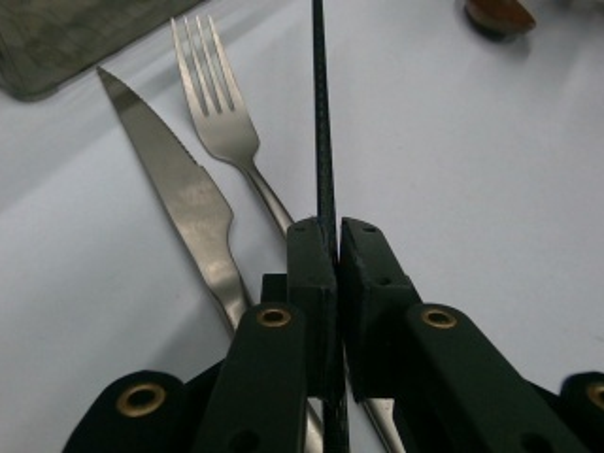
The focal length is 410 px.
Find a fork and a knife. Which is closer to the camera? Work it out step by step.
Fork: at (223, 123), depth: about 17.2 cm
Knife: at (193, 201), depth: about 15.0 cm
Compare the depths: 15.0 < 17.2
Closer to the camera: knife
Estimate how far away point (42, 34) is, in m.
0.150
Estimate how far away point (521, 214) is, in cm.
17.9
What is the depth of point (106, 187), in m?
0.150
